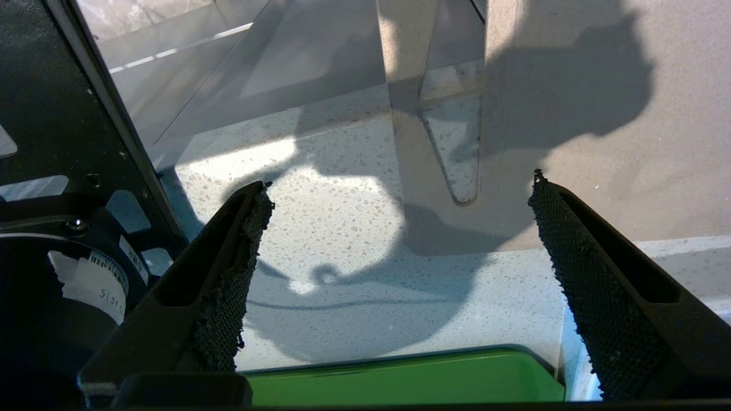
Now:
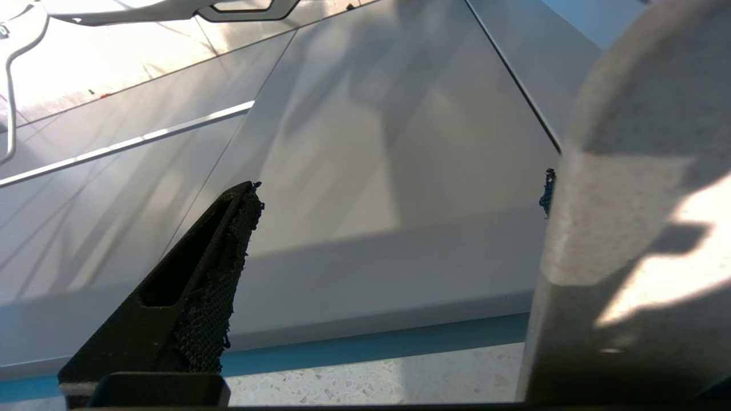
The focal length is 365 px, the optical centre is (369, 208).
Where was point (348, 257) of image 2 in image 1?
[325, 82]
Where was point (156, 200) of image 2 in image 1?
[174, 84]
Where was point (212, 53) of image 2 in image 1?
[210, 1]
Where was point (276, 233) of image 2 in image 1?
[273, 82]
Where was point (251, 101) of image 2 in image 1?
[250, 23]
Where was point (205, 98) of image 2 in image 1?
[208, 27]
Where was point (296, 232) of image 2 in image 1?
[288, 79]
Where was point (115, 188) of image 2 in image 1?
[136, 85]
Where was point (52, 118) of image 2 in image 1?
hidden
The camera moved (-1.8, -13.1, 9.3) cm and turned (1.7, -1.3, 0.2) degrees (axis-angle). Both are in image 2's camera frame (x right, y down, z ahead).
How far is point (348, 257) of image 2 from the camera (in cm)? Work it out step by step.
In image 1: (325, 82)
Lens distortion: small
Corrected for the turn = (325, 82) rotated by (-1.7, 1.3, -0.2) degrees = (333, 94)
Shift in y = 94 - 257 = -163 px
Pixels from centre = 94 - 208 = -114 px
Depth = (focal length * move down - pixels from centre * move ahead) / shift = (365 * (-13.1) - (-114) * 9.3) / (-163) = (-4781.5 - (-1060.2)) / (-163) = -3721.3 / (-163) = 22.8 cm
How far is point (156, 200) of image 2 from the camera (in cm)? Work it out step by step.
In image 1: (174, 84)
Lens distortion: small
Corrected for the turn = (174, 84) rotated by (-1.7, 1.3, -0.2) degrees = (186, 98)
Shift in y = 98 - 200 = -102 px
Pixels from centre = 98 - 208 = -110 px
Depth = (focal length * move down - pixels from centre * move ahead) / shift = (365 * (-13.1) - (-110) * 9.3) / (-102) = (-4781.5 - (-1023)) / (-102) = -3758.5 / (-102) = 36.8 cm
